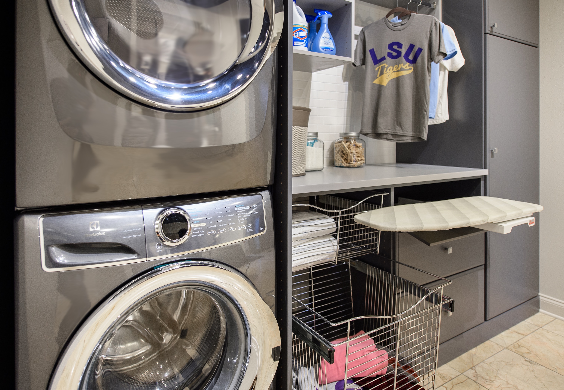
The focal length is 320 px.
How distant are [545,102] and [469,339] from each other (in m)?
1.60

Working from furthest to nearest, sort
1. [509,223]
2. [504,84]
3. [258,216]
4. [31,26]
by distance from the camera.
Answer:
1. [504,84]
2. [509,223]
3. [258,216]
4. [31,26]

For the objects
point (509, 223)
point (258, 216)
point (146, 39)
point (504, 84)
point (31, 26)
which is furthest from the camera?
point (504, 84)

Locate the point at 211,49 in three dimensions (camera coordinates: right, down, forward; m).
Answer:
(-0.18, -0.37, 0.84)

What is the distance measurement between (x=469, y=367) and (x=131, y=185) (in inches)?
74.4

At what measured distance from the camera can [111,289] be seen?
722 millimetres

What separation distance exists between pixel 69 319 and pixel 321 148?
135cm

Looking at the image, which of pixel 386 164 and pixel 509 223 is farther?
pixel 386 164

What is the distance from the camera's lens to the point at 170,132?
2.51ft

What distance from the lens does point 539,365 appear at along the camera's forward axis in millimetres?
1717

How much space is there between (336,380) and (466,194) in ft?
4.21

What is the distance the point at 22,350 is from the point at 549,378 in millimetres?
2183

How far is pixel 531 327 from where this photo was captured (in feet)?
6.82

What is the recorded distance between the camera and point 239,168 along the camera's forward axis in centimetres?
90

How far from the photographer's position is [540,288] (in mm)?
2281

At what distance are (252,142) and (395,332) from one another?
48.8 inches

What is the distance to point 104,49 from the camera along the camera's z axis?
0.68 meters

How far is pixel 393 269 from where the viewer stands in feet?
5.07

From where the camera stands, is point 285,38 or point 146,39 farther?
point 285,38

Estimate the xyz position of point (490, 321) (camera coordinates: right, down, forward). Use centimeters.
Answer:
(125, 76, 195)

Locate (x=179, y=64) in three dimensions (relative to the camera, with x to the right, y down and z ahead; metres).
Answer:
(-0.26, -0.33, 0.81)

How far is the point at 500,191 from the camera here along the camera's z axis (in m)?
1.92

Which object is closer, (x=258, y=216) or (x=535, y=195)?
(x=258, y=216)
